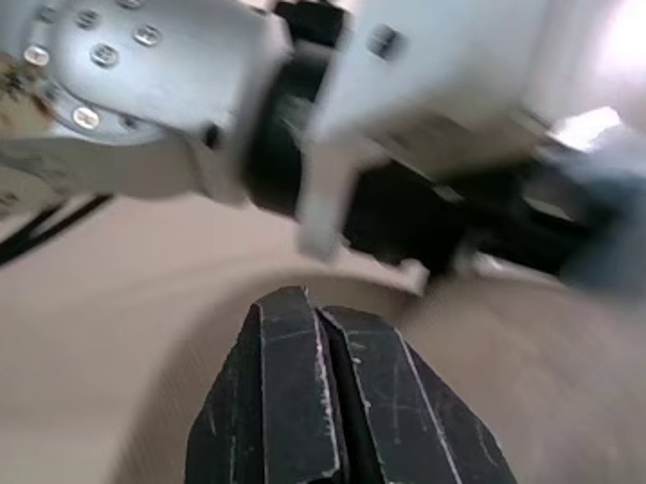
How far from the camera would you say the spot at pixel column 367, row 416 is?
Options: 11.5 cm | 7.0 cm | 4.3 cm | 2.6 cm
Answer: 7.0 cm
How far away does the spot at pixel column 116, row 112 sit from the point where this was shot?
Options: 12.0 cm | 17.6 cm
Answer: 17.6 cm
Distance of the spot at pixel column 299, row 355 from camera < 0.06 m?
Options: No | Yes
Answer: No
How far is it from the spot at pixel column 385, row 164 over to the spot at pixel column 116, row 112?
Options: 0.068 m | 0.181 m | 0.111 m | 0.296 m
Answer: 0.068 m
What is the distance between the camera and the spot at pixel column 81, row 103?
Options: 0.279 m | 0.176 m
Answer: 0.176 m
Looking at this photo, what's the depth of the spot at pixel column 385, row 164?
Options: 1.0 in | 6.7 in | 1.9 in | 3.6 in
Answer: 6.7 in
